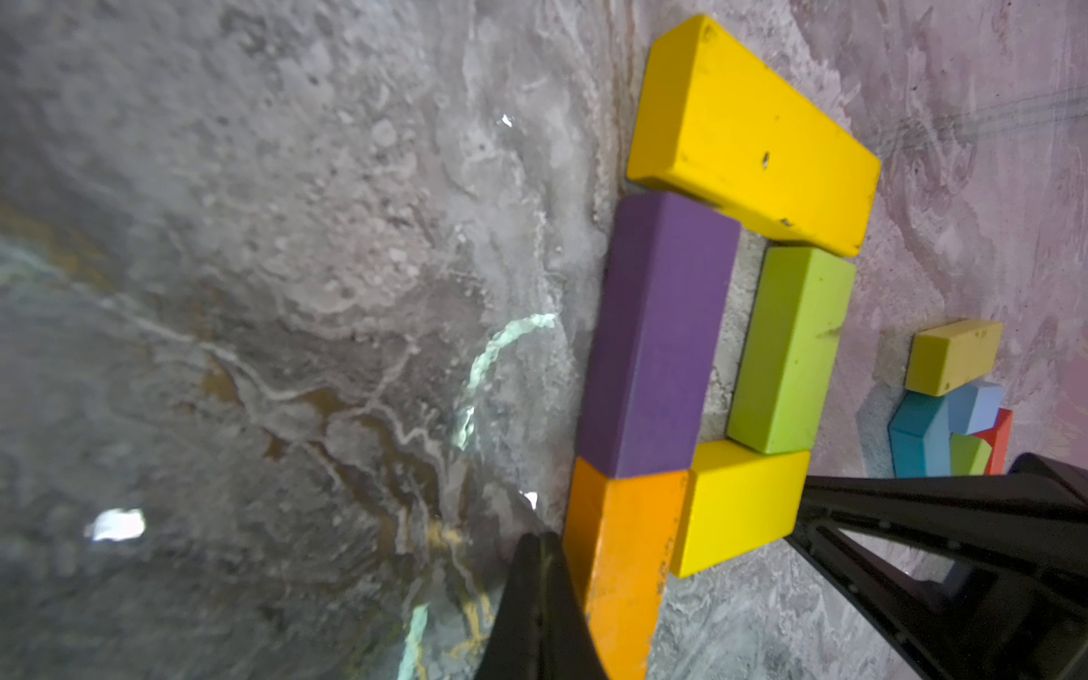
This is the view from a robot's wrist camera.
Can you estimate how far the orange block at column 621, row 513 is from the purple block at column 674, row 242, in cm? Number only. 6.1
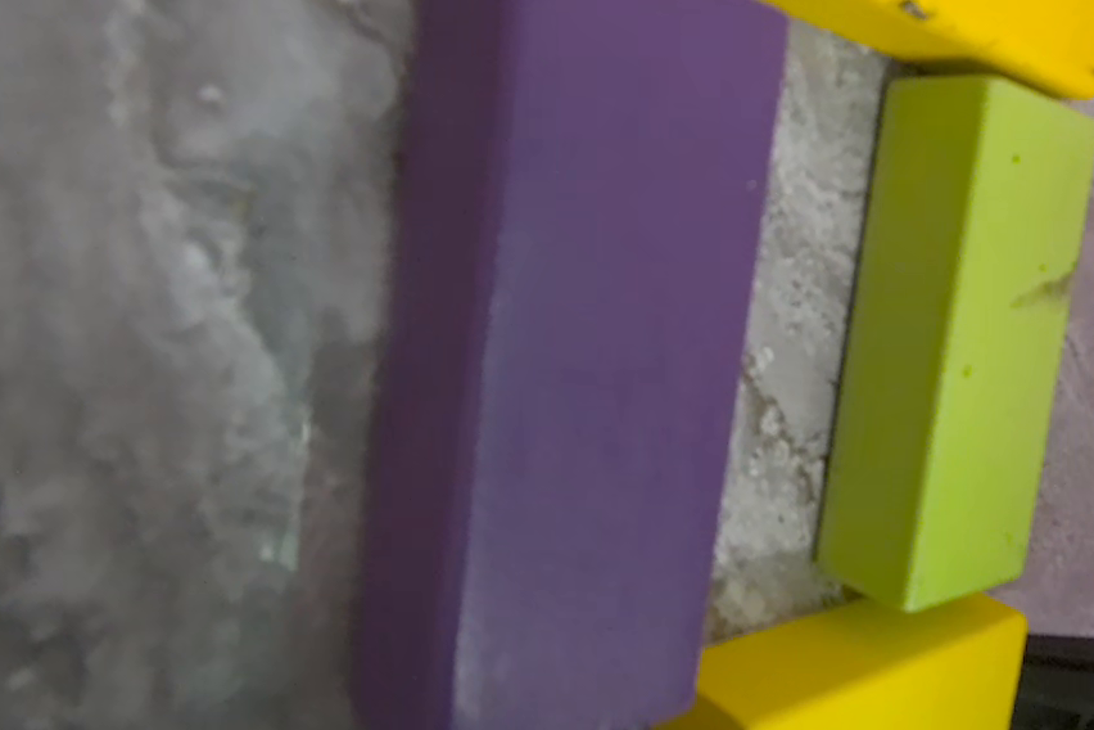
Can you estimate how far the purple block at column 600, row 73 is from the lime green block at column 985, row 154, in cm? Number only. 5.6
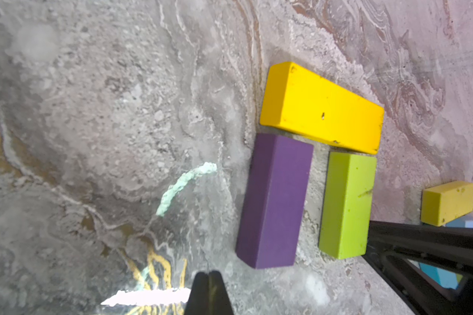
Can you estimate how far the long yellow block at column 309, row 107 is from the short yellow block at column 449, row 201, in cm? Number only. 21.3
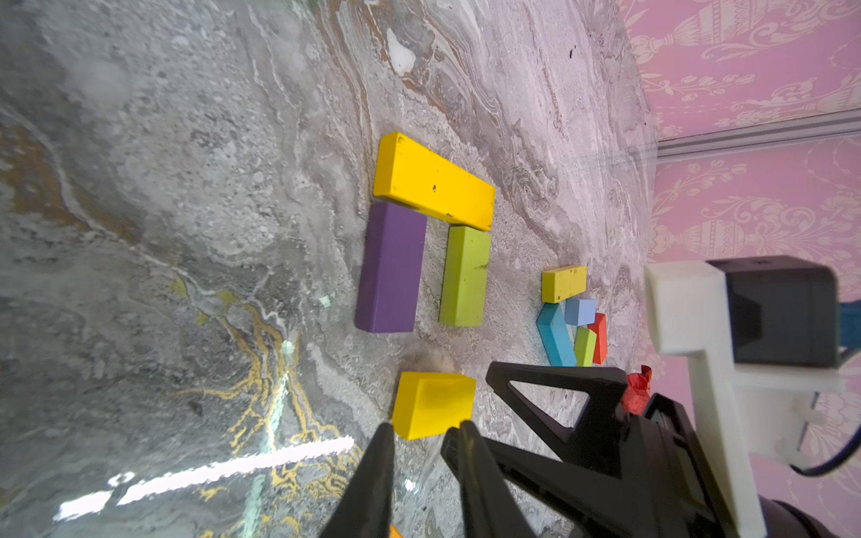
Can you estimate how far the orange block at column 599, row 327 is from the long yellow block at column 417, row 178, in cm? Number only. 36.2
